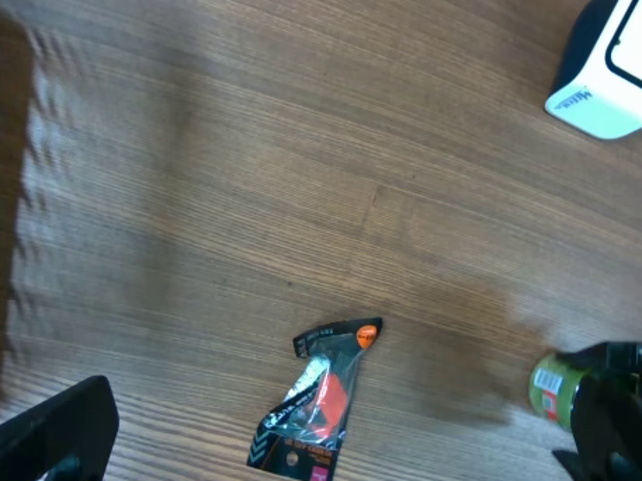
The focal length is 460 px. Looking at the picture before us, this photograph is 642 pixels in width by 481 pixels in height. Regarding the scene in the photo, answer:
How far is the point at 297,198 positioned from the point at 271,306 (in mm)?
91

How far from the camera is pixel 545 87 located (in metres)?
0.430

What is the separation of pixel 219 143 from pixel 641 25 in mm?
363

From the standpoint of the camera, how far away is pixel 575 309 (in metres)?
0.428

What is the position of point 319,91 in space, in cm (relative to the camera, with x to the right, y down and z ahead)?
(-0.1, -12.7, 38.9)

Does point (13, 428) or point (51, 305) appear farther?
point (51, 305)

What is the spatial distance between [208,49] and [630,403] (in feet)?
1.239

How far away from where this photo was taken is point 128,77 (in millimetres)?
361

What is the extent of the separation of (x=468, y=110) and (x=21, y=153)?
36.8 centimetres

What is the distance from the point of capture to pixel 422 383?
1.303ft

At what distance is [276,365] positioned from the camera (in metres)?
0.375

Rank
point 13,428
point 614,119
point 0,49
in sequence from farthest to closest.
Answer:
point 614,119 > point 0,49 > point 13,428

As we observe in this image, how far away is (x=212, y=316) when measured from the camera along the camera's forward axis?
1.203 feet

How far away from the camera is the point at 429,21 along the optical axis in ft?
1.343

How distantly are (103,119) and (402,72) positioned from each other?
0.823 feet

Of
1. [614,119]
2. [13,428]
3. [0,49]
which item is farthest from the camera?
[614,119]

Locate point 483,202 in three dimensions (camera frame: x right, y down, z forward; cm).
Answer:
(15.1, -3.5, 41.4)

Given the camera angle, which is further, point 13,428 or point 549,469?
point 549,469

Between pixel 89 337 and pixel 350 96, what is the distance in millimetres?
284

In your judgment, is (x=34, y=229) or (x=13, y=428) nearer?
(x=13, y=428)

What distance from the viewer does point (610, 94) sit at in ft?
1.231

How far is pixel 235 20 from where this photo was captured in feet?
1.239

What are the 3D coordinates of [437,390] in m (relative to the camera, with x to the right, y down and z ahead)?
(0.104, 0.134, 0.400)
